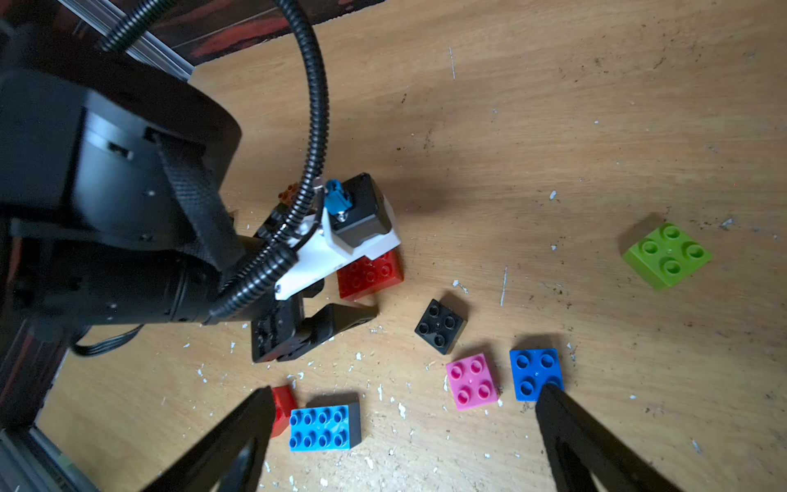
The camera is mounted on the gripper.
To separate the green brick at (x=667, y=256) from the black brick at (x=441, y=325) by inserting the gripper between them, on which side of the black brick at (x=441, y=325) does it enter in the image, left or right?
right

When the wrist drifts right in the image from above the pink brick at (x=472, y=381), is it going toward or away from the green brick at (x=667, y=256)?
toward

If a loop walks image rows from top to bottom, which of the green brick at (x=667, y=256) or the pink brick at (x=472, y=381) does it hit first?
the green brick

